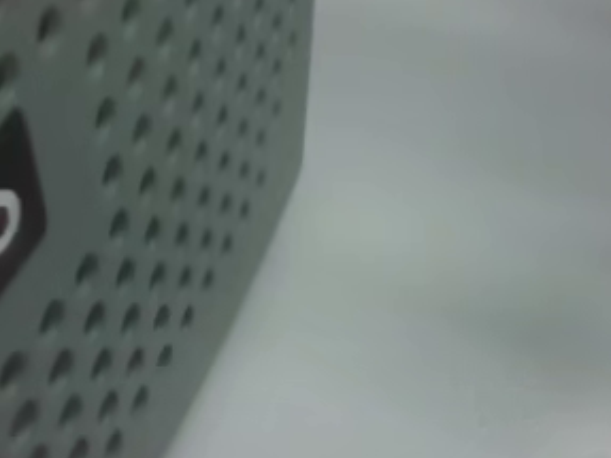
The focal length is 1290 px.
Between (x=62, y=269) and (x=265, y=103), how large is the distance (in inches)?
3.26

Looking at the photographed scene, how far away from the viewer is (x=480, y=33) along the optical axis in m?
0.365

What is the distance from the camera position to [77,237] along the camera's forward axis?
0.178 metres

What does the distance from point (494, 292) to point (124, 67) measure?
13.7 centimetres

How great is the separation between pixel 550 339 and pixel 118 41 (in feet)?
0.467

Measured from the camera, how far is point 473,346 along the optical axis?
281 mm

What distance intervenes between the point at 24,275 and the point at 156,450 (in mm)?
83

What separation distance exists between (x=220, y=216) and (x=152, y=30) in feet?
0.196

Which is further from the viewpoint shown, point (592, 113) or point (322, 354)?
point (592, 113)

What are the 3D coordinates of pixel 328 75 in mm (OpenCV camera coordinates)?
(6, -41, 351)

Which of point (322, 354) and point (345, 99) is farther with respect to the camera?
point (345, 99)

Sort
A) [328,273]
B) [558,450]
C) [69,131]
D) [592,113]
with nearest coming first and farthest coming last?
[69,131]
[558,450]
[328,273]
[592,113]

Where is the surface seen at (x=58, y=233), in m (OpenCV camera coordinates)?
(-0.033, 0.001, 0.172)

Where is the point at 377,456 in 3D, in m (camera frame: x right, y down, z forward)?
(0.015, 0.046, 0.260)

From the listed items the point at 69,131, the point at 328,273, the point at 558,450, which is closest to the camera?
the point at 69,131

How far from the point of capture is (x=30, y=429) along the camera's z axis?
0.180m

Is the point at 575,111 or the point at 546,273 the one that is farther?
the point at 575,111

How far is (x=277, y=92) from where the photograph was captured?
26.0cm

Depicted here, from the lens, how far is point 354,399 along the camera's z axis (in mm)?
270

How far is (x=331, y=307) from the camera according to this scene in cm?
28.9

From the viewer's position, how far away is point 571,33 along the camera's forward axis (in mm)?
366

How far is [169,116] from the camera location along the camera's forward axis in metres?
0.200

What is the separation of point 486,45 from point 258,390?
0.449 feet
